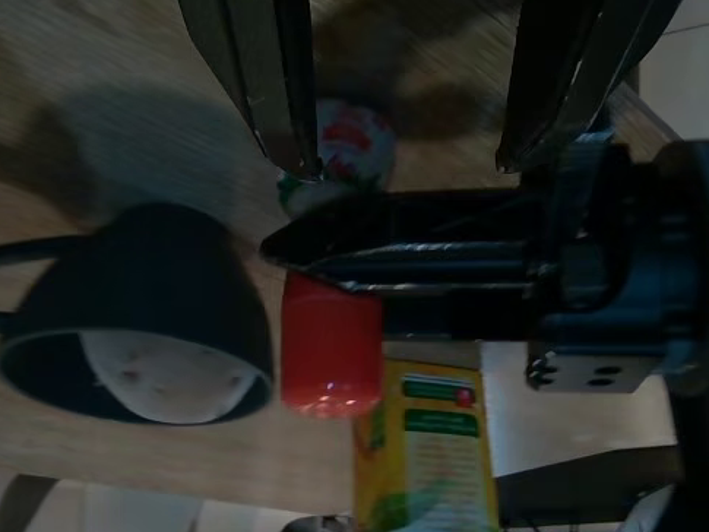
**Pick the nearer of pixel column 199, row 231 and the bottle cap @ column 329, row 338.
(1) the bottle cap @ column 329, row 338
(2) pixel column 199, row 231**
(1) the bottle cap @ column 329, row 338

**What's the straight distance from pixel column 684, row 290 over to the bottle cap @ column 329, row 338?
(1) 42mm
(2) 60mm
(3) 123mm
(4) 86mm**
(4) 86mm

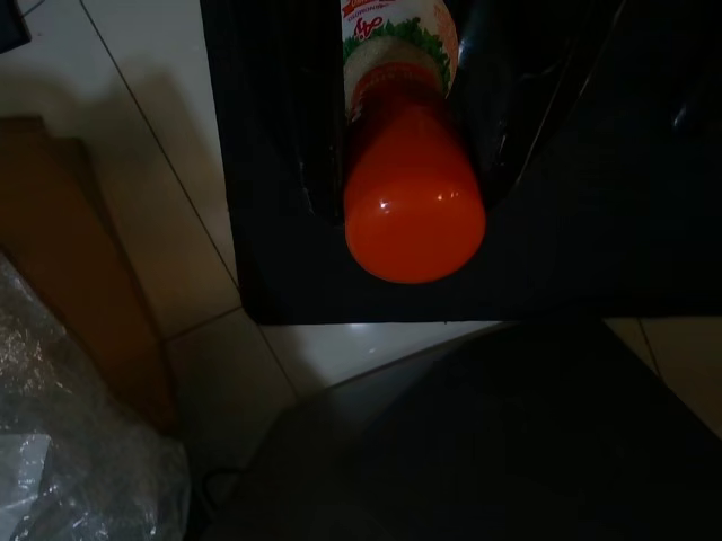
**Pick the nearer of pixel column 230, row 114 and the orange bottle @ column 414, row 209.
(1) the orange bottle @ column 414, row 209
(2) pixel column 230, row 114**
(1) the orange bottle @ column 414, row 209

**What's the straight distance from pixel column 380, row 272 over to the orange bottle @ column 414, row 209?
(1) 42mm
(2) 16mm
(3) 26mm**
(2) 16mm

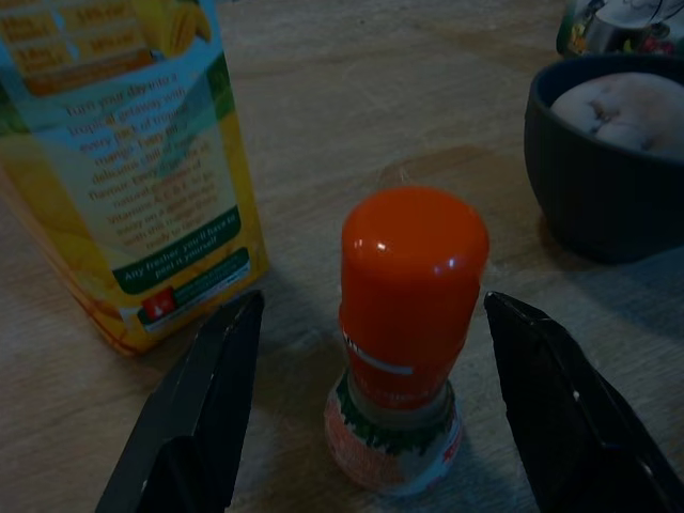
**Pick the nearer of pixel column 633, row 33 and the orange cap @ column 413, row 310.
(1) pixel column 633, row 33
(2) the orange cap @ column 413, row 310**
(2) the orange cap @ column 413, row 310

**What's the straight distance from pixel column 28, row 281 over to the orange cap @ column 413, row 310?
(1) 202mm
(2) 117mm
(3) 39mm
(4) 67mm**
(1) 202mm

